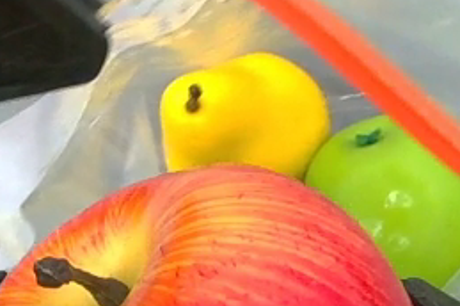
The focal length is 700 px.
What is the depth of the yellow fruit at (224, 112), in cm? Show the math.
Actual size ≈ 7.4 cm
Opposite edges: (160, 109), (329, 117)
Apparent size = √((329 - 160)² + (117 - 109)²) = 169 px
Depth = focal length × actual size / apparent size = 700 × 7.4 / 169 = 30.7 cm
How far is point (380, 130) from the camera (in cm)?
27.6
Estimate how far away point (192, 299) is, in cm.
9.7
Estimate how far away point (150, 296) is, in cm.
10.0
